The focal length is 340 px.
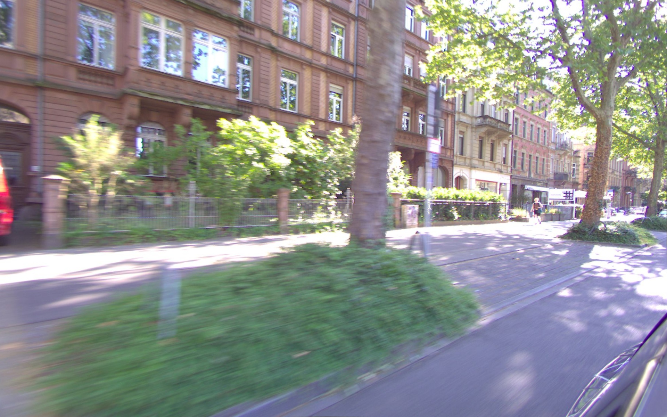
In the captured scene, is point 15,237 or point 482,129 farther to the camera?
point 482,129

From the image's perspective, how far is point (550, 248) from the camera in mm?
10984

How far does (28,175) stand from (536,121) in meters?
46.7

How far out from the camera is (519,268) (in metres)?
7.71

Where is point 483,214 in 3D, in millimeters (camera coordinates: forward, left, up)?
(20373, -9107, -560)

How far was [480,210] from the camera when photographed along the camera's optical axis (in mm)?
20801

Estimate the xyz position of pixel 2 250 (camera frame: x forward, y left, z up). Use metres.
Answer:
(7.12, 6.75, -0.91)

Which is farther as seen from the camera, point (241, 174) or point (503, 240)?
point (503, 240)

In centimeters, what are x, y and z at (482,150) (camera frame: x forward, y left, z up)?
(3303, -1468, 497)

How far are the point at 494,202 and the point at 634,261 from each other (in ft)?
41.9

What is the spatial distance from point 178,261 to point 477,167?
30.1 metres

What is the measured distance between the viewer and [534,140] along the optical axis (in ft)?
134

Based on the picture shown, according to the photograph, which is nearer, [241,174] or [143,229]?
[143,229]

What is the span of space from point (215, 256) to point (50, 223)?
3.62 metres

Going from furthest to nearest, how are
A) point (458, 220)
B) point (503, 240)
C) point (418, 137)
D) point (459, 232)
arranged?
point (418, 137) > point (458, 220) > point (459, 232) > point (503, 240)

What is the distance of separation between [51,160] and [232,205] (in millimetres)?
7281

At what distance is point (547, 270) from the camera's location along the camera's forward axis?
7570mm

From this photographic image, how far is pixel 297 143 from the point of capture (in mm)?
13165

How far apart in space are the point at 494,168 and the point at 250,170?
2956 centimetres

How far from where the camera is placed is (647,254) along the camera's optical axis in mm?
10857

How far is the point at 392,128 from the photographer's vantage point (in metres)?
5.00

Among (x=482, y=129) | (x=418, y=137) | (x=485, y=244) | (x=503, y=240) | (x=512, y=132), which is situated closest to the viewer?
(x=485, y=244)

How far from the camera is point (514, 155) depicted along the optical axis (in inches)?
1480
